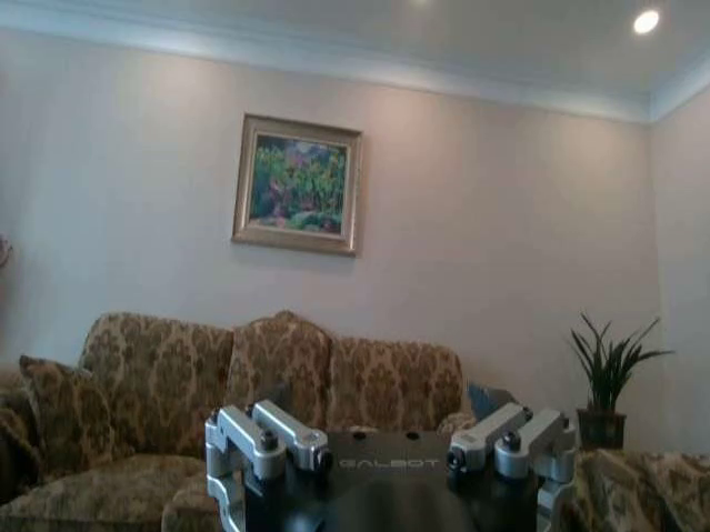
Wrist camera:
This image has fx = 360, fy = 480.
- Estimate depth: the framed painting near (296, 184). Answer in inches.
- 93.9in.
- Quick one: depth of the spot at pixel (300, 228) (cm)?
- 235.9cm.
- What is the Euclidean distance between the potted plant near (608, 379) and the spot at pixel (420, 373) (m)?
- 1.165m.
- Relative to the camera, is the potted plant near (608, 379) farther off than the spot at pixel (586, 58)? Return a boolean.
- False
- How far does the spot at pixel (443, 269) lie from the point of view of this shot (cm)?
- 239.3cm.
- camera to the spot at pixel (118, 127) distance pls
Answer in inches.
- 92.5in.
